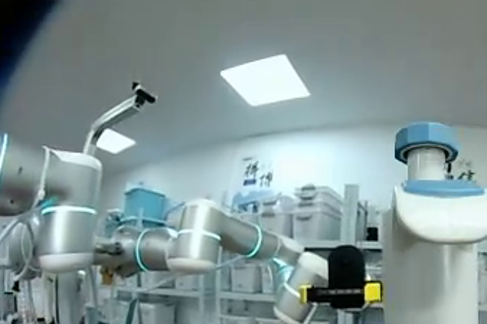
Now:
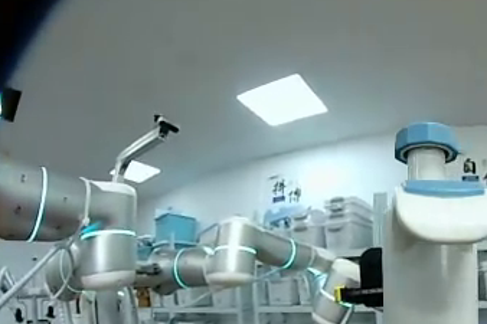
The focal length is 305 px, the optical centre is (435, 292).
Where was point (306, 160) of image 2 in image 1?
[282, 144]
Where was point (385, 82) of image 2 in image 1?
[371, 73]
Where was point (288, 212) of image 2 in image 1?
[258, 196]
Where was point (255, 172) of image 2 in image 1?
[230, 151]
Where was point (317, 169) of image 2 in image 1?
[292, 154]
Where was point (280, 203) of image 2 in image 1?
[250, 186]
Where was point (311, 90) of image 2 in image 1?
[296, 72]
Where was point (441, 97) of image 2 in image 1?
[426, 93]
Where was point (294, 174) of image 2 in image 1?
[268, 158]
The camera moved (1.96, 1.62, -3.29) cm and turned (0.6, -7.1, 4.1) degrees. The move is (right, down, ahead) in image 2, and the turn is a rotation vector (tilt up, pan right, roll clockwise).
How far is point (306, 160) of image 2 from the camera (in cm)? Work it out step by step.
In image 1: (282, 144)
Lens distortion: too large to triangulate
Depth by eye ≈ 278.4 cm
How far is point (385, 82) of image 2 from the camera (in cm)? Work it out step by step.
In image 1: (371, 73)
Lens distortion: too large to triangulate
Depth by eye ≈ 190.7 cm
